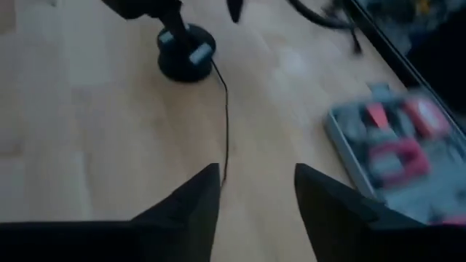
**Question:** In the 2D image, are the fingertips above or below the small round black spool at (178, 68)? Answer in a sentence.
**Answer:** In the 2D image, the fingertips are below the small round black spool at (178, 68).

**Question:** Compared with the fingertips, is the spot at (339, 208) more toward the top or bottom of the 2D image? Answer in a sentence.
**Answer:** The spot at (339, 208) is nearer the bottom of the 2D image than the fingertips.

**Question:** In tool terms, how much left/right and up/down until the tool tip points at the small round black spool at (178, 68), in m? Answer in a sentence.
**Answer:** The gripper is lined up with the small round black spool at (178, 68) once it moves 0.077 m to the left and 0.028 m up.

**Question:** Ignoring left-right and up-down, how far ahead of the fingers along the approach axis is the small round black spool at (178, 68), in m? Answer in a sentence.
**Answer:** The gripper's remaining advance to be level with the small round black spool at (178, 68) is 0.186 m.

